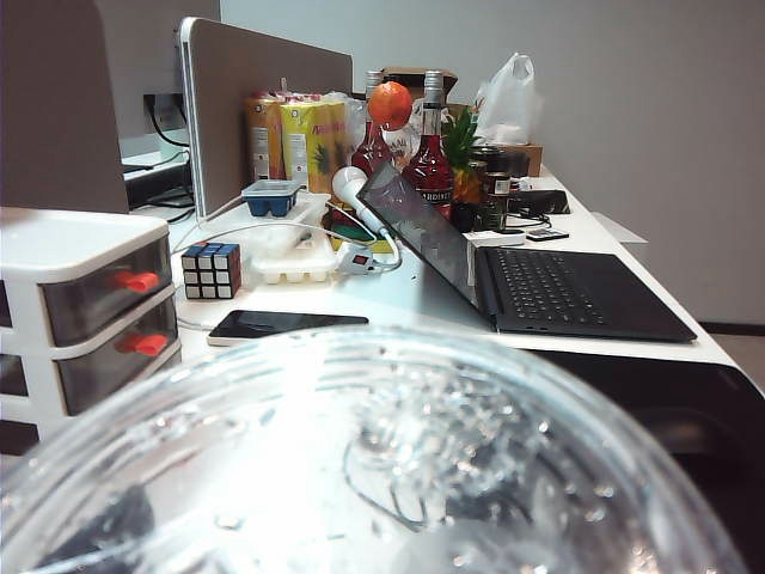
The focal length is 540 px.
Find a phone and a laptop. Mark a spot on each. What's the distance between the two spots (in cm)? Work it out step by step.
Phone: at (243, 325), depth ~ 59.6 cm
Laptop: at (534, 292), depth ~ 70.5 cm
Offset across the image ~ 35.1 cm
Depth offset = 70.5 - 59.6 = 10.9 cm
Straight-line distance = sqrt(offset across the image**2 + depth offset**2) = sqrt(35.1**2 + 10.9**2) = 36.8 cm
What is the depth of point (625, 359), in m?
0.559
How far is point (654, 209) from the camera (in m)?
1.866
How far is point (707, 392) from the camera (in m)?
0.500
